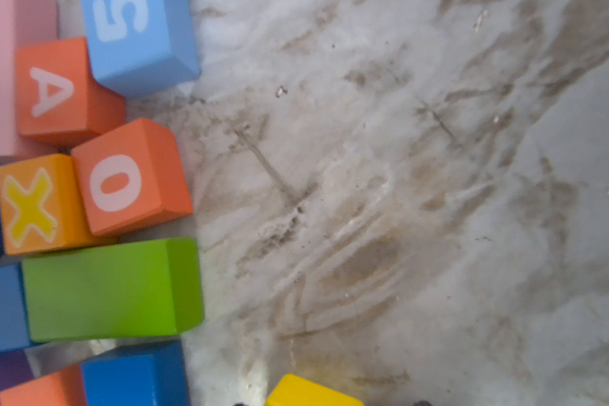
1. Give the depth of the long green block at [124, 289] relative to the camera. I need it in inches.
The camera is separated from the long green block at [124, 289] by 3.9 inches.
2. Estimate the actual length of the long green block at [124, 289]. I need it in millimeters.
Tip to tip, the long green block at [124, 289] measures about 61 millimeters.
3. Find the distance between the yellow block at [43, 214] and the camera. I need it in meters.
The z-distance from the camera to the yellow block at [43, 214] is 0.099 meters.
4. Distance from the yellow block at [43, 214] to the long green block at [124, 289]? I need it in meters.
The actual distance between the long green block at [124, 289] and the yellow block at [43, 214] is close to 0.035 meters.
